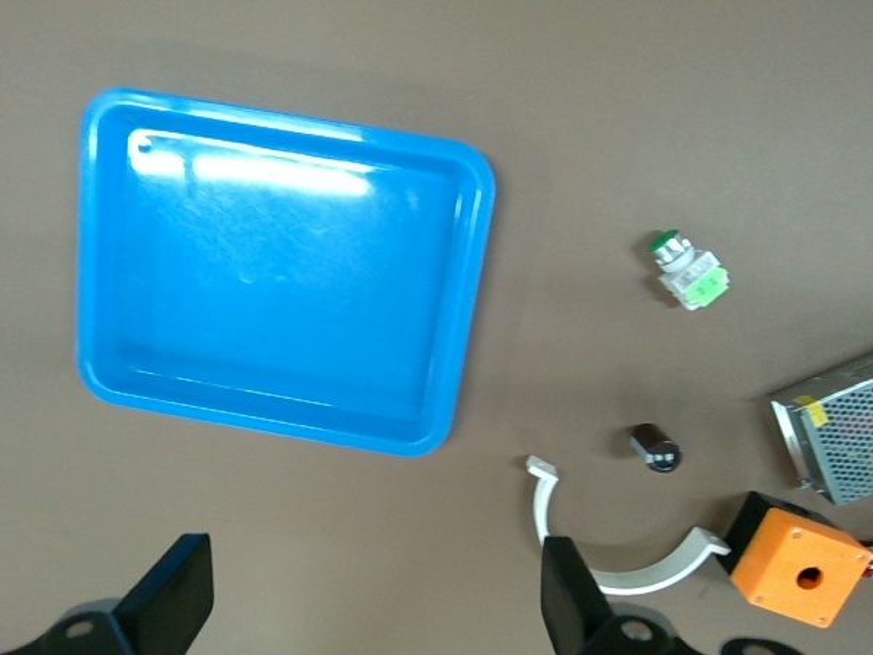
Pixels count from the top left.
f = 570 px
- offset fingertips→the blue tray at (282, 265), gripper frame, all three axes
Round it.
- 10 cm to the left / 11 cm up / 33 cm forward
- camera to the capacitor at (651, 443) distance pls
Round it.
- 47 cm
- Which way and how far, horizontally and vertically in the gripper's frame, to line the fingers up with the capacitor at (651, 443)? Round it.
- 21 cm to the right / 4 cm down
